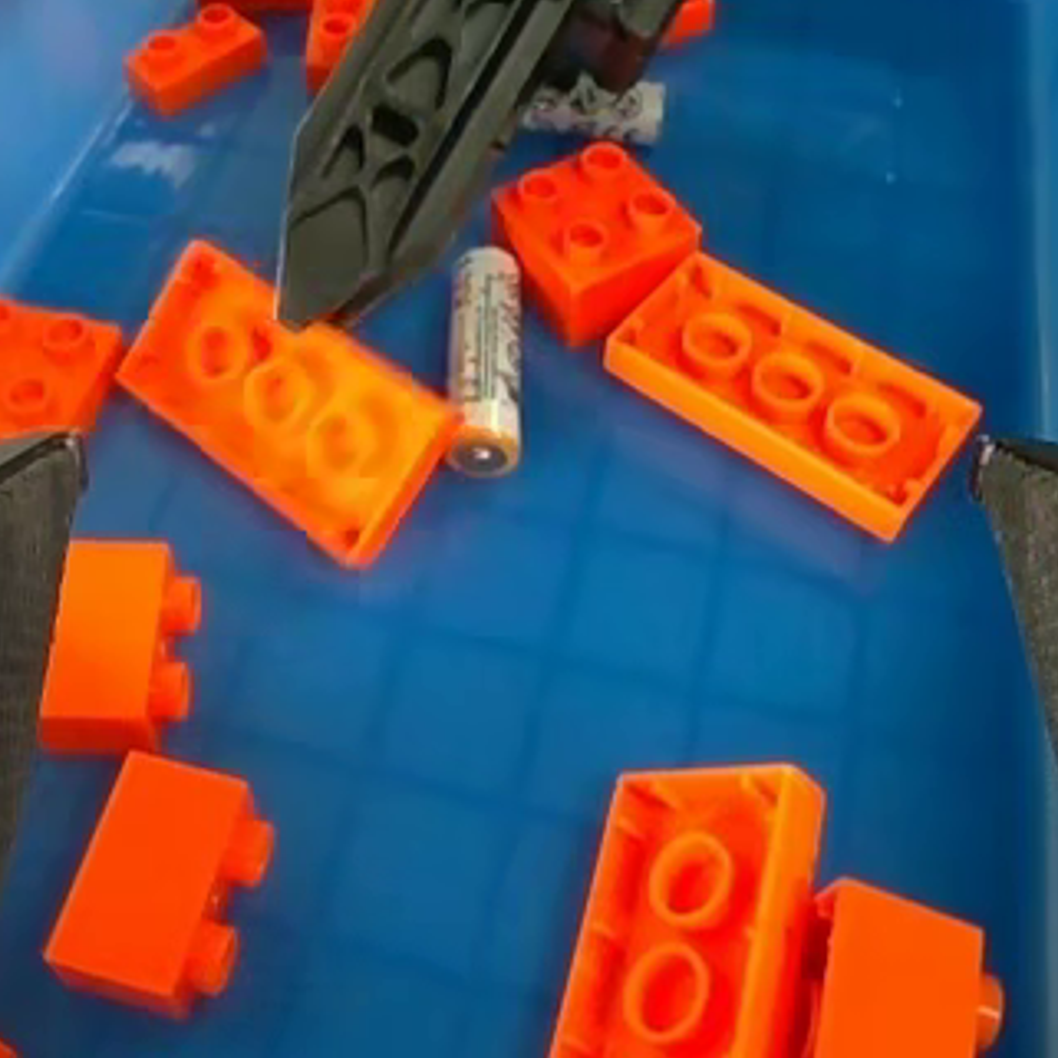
* **straight-line distance the orange brick at pixel (143, 940) to the battery at pixel (489, 275):** 12.8 centimeters
* **the orange brick at pixel (143, 940) longest dimension:** 3.1 centimeters
* **the orange brick at pixel (143, 940) physical width:** 2.0 centimeters
* **the battery at pixel (489, 275) or the orange brick at pixel (143, 940) farther away:** the battery
